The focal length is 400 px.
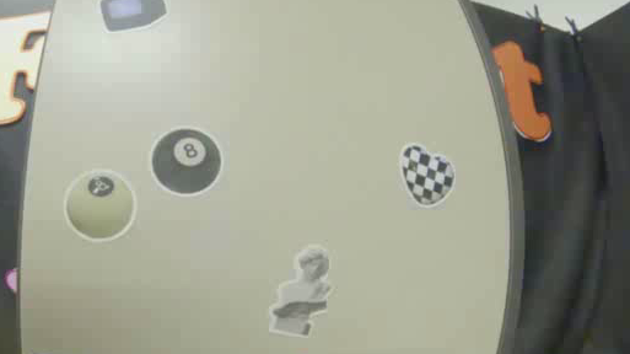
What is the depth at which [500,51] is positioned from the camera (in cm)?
83.4

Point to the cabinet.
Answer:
(263,275)

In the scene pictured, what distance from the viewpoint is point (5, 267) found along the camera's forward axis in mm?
553

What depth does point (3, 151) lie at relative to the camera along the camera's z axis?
1.962 feet

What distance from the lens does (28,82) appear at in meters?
0.634

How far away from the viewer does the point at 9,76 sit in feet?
2.057

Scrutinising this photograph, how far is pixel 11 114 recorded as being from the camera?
61.3 centimetres

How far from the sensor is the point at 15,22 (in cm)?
65.5
